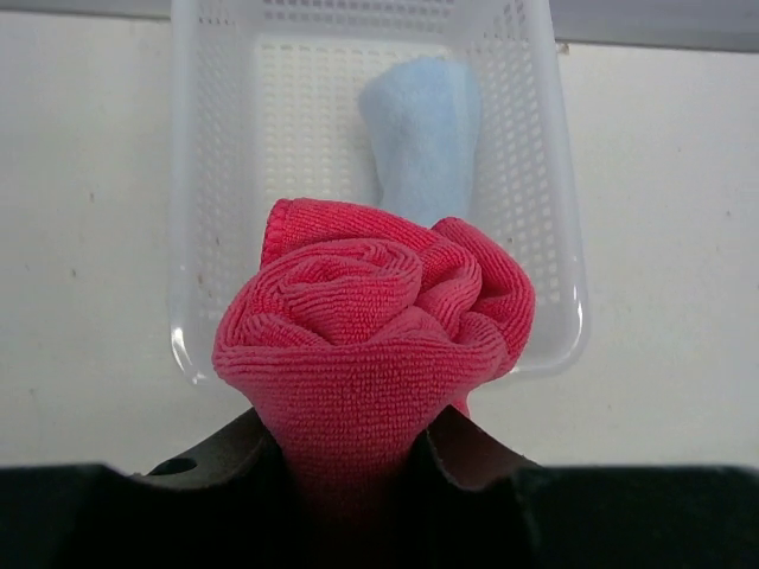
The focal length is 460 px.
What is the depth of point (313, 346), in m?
0.093
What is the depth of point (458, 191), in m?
0.327
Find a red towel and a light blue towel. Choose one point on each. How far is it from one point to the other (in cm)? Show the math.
Red towel: at (372, 317), depth ~ 10.6 cm
Light blue towel: at (420, 109), depth ~ 32.2 cm
Gap in the image plane ~ 13.4 cm
Depth gap = 32.2 - 10.6 = 21.6 cm
Total distance = sqrt(gap in the image plane**2 + depth gap**2) = sqrt(13.4**2 + 21.6**2) = 25.4 cm
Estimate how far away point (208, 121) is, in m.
0.311
